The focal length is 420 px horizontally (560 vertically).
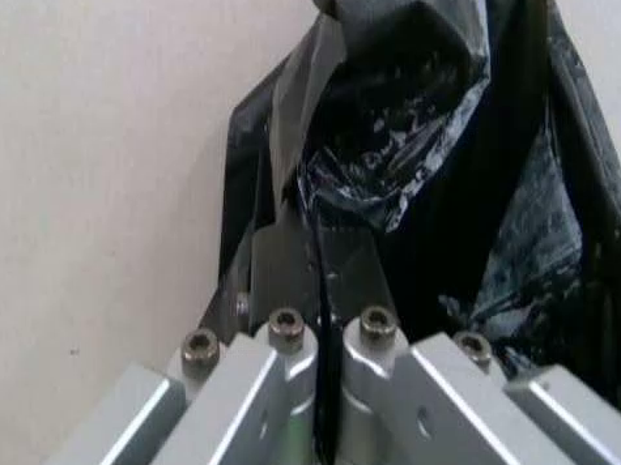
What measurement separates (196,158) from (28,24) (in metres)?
0.113

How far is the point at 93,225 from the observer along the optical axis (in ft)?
0.890

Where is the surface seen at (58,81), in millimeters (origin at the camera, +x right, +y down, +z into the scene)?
(-150, -67, 234)

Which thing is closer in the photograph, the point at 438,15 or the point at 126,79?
the point at 438,15

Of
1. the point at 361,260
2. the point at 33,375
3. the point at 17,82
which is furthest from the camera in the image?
the point at 33,375

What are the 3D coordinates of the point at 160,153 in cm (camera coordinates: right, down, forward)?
(-9.9, -3.9, 26.8)

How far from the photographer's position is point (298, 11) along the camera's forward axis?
0.860 feet

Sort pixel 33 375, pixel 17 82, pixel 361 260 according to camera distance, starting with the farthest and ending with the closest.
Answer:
pixel 33 375, pixel 17 82, pixel 361 260

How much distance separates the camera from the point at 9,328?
280 millimetres

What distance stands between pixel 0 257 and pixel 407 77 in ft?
0.897

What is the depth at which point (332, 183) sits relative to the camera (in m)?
0.130

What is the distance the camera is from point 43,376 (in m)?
0.301

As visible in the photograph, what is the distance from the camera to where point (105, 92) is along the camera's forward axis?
9.62 inches

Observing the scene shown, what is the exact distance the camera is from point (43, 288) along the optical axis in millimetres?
276

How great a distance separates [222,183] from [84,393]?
0.170m

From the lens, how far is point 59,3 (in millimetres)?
220

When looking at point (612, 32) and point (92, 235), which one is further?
point (612, 32)

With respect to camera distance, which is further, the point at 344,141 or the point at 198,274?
the point at 198,274

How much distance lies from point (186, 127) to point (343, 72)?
0.557ft

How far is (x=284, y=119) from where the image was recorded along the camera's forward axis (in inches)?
5.42

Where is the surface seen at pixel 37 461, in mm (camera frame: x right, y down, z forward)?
(-223, 141, 325)

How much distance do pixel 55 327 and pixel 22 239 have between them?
0.185ft

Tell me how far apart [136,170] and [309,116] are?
18.1 cm
